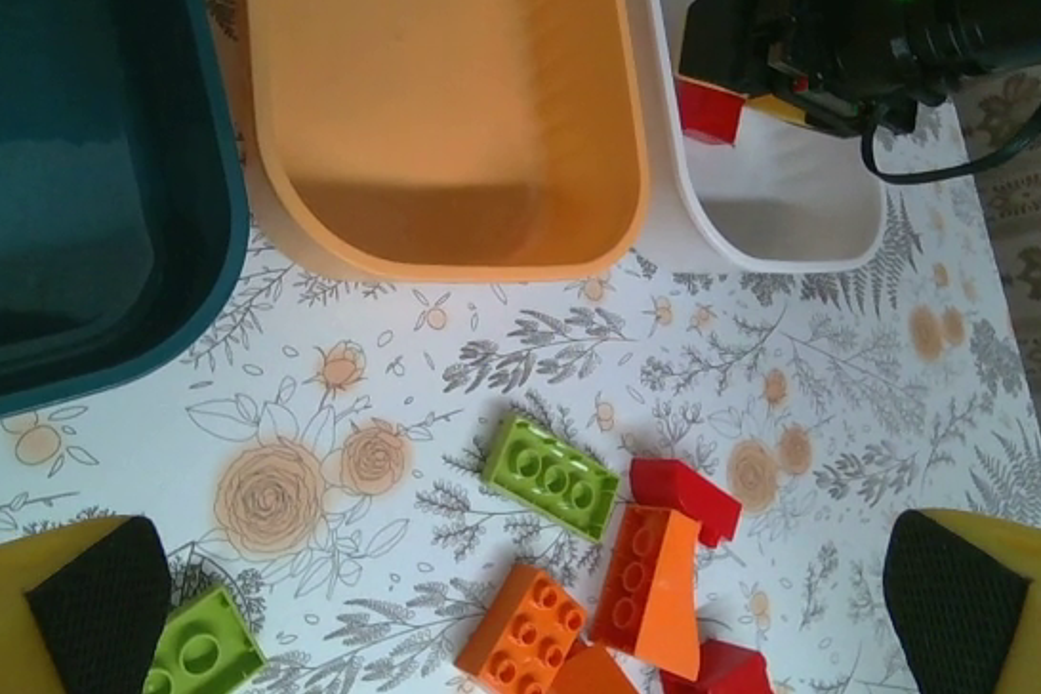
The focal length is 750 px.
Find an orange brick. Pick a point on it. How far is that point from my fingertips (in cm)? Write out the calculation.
Where the fingertips would meet: at (524, 547), depth ≈ 9.4 cm
Orange brick: at (513, 654), depth ≈ 29.0 cm
Ahead = object depth - fingertip depth = 29.0 - 9.4 = 19.6 cm
Right of the fingertips ≈ 0.0 cm
Down from the fingertips ≈ 11.4 cm
Distance = √(ahead² + right² + down²) = √(19.6² + 0.0² + 11.4²) = 22.7 cm
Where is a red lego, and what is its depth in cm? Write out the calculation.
Position in the image: (662, 483)
Opposite edges: (631, 464), (734, 530)
Size in the image = √((734 - 631)² + (530 - 464)²) = 122 px
Actual size ≈ 5.6 cm
Depth = focal length · actual size / size in the image = 750 · 5.6 / 122 = 34.4 cm
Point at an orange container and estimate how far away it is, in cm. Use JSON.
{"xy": [447, 132], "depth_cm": 33.9}
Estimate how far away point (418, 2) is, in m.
0.344
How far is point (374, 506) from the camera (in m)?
0.292
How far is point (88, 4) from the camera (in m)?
0.266
